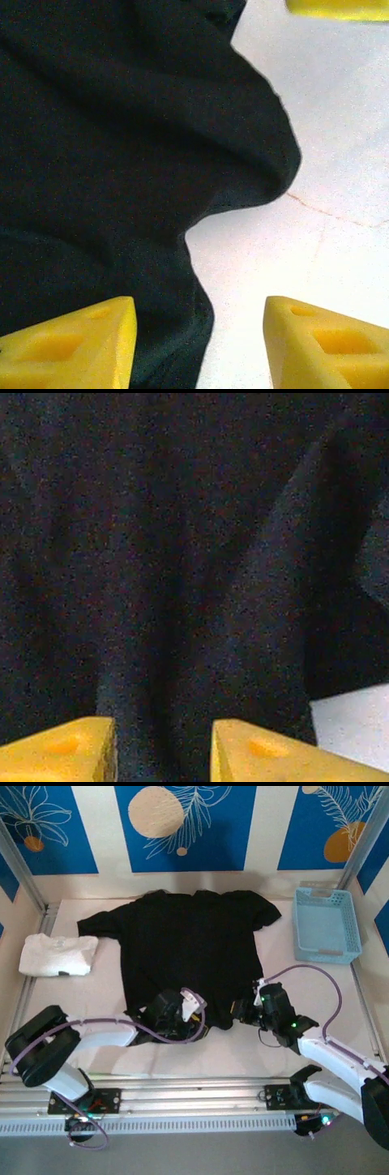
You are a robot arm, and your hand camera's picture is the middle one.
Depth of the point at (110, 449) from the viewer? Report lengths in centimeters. It's roughly 20.2 centimeters from the lens.
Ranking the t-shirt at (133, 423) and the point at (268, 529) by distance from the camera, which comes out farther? Probably the t-shirt at (133, 423).
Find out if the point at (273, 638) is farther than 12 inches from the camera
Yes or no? No.
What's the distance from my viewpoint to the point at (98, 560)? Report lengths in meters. Roughly 0.204 meters from the viewpoint.
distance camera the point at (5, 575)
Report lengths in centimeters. Looks like 22.3 centimeters.
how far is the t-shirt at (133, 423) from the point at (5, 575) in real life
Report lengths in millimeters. I'd say 83 millimeters.
